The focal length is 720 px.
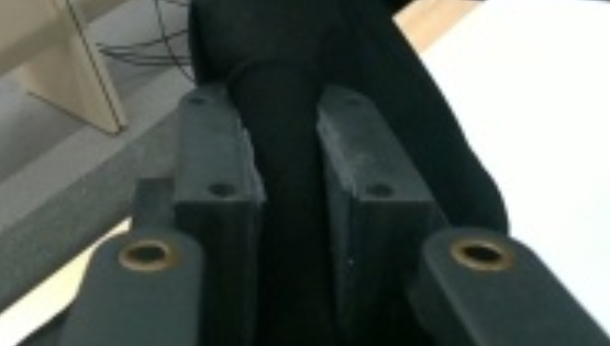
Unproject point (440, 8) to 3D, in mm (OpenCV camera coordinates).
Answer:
(146, -181, 795)

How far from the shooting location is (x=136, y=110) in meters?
2.02

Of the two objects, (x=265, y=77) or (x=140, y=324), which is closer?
(x=140, y=324)

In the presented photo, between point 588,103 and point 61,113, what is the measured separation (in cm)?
179.8

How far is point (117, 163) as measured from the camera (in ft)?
6.02

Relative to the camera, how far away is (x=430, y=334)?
0.07 metres

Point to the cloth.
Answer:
(305, 28)

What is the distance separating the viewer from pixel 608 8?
691 mm

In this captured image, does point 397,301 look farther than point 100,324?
Yes

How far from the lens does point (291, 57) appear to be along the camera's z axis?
12.0 cm

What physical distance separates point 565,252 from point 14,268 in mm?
1393

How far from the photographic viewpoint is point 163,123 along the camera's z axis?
1937 millimetres

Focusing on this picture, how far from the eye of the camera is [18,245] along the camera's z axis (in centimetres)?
165.4

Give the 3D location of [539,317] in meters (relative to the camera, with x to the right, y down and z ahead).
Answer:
(0.020, 0.012, 0.066)

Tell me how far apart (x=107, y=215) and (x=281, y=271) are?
1658mm

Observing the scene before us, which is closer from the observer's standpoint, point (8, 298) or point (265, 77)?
point (265, 77)

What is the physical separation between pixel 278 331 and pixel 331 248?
1.2cm

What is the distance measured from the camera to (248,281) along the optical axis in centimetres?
8.3
